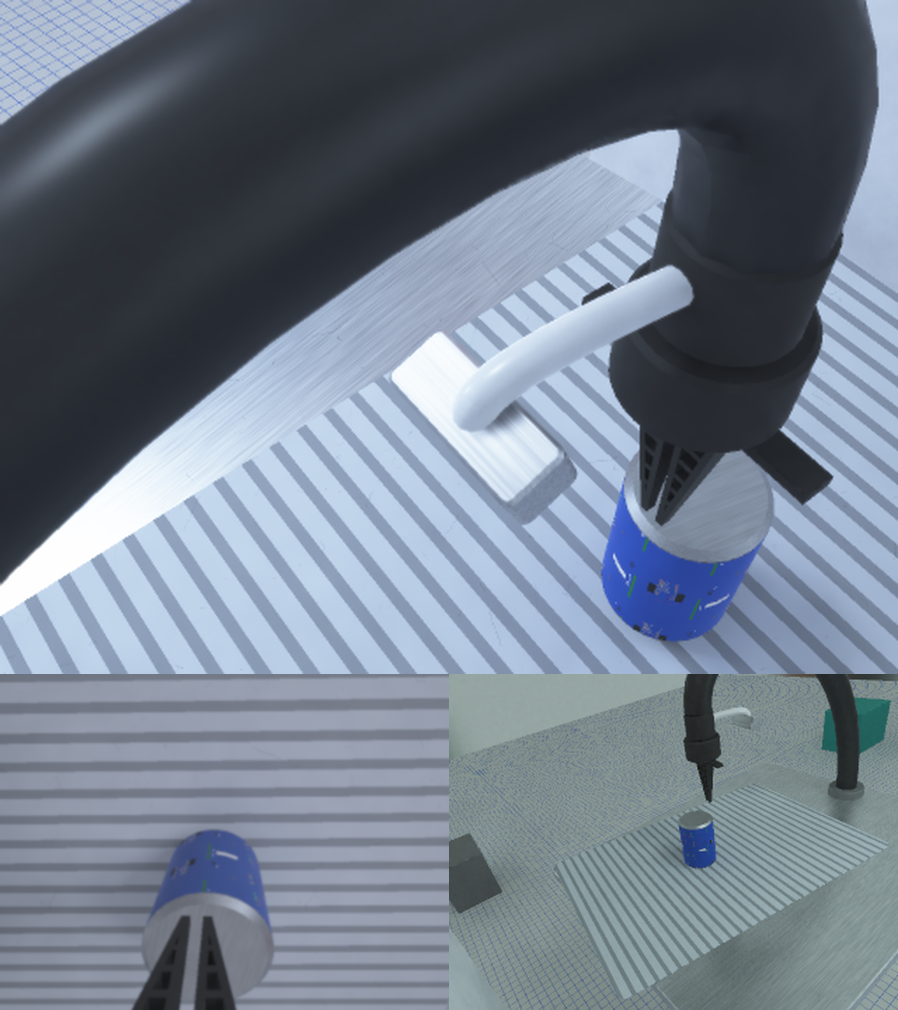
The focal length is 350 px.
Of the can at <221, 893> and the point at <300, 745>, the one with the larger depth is the point at <300, 745>.
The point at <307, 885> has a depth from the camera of 301 mm.
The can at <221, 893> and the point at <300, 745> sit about 136 mm from each other.
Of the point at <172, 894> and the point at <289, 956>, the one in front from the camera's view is the point at <172, 894>.
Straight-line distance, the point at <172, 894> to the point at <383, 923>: 212 mm.
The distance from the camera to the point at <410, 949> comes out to 323 mm.
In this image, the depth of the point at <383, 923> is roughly 314 mm.
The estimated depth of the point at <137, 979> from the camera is 339 mm.
